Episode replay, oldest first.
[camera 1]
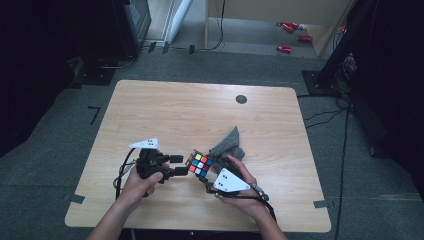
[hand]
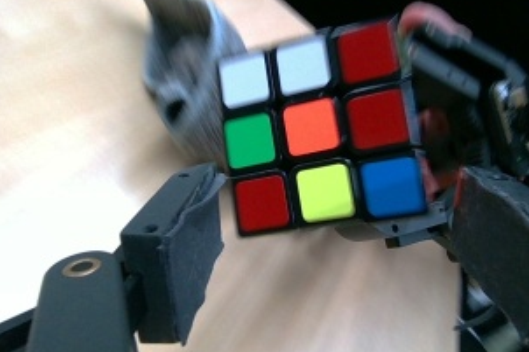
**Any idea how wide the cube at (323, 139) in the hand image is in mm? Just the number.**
73

